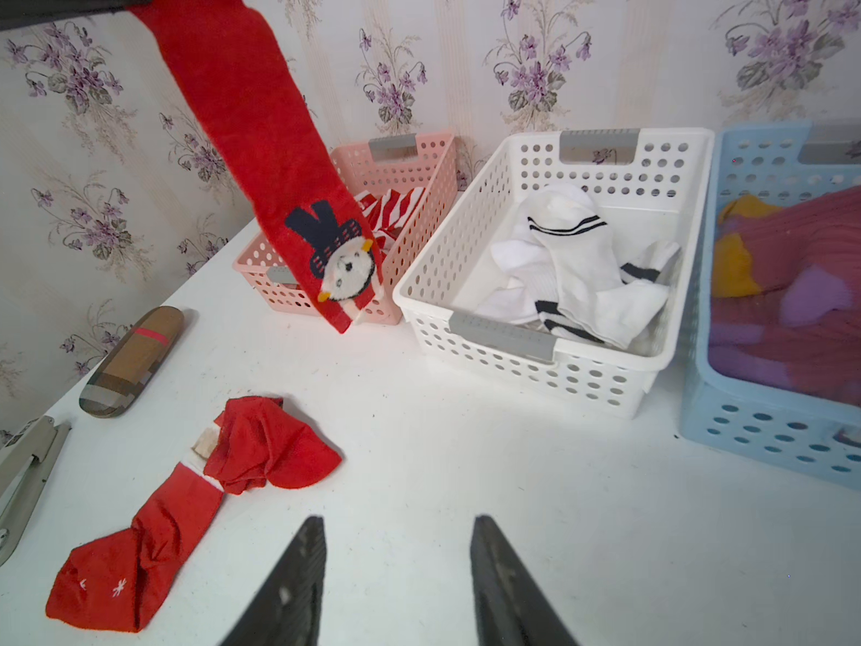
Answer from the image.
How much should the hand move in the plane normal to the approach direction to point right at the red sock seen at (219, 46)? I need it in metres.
Left by 0.096 m and up by 0.126 m.
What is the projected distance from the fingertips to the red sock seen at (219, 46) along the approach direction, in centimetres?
17.9 cm.
